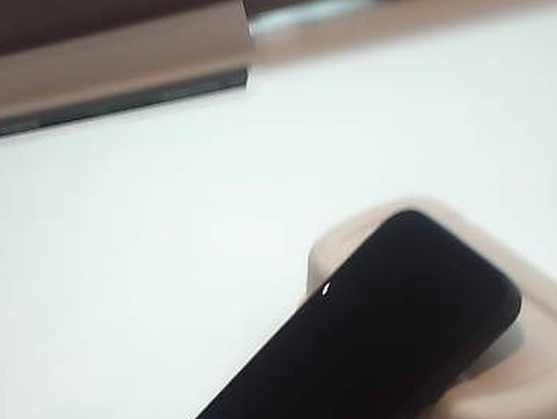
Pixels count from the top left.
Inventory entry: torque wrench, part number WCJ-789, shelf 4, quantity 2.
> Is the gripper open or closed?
It's not clear from this photo whether the gripper is open or closed.
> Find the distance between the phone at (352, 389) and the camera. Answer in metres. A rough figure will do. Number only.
0.28
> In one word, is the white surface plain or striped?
Plain.
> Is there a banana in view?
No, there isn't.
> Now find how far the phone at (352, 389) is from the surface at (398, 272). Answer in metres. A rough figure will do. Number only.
0.06
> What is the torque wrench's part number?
The torque wrench's part number is WCJ-789.
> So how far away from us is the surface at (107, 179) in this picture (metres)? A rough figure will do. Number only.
0.59
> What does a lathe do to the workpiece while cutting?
A lathe spins the workpiece while a cutting tool shapes it.
